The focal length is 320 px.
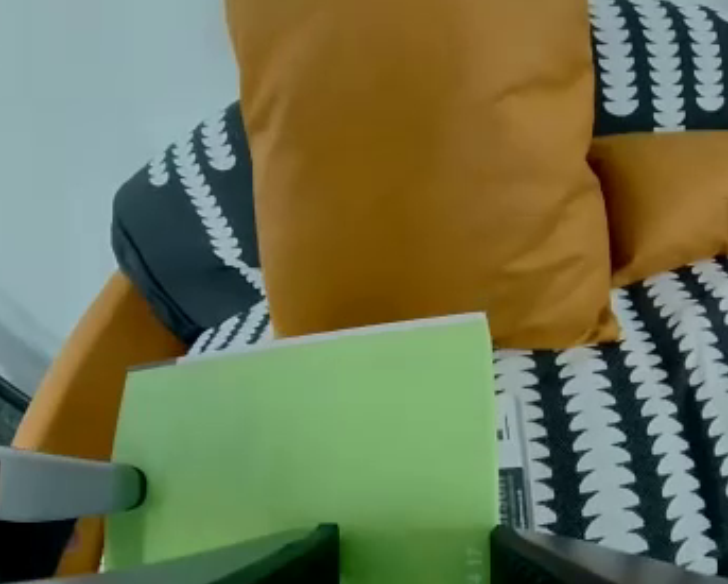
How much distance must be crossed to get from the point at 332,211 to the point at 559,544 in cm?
26.3

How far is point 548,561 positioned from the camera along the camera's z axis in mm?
46

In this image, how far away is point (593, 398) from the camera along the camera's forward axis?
21.7 centimetres

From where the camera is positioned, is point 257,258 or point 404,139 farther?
point 257,258

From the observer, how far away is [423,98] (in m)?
0.221

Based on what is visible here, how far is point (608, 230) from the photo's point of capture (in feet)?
0.915

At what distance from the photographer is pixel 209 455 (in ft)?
0.410

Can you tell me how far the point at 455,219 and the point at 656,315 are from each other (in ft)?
0.784

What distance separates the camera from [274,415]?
0.389ft

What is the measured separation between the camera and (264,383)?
0.128 m

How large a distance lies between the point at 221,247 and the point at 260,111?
287 millimetres

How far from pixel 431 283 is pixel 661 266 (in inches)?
10.10

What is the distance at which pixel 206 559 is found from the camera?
52 millimetres

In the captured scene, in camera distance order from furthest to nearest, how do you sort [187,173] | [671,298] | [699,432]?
[187,173], [671,298], [699,432]

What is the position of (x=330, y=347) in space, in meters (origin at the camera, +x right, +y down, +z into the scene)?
(-0.013, 0.021, 0.123)

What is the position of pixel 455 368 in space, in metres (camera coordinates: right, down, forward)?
(0.031, 0.025, 0.104)

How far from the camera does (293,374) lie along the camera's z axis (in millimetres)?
124

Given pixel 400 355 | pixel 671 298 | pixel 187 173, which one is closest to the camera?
pixel 400 355

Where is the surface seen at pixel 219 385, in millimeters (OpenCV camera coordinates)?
(-68, 40, 140)

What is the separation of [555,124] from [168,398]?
0.308m

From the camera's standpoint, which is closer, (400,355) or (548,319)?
(400,355)

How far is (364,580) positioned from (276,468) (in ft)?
0.170

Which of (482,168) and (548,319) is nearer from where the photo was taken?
(482,168)
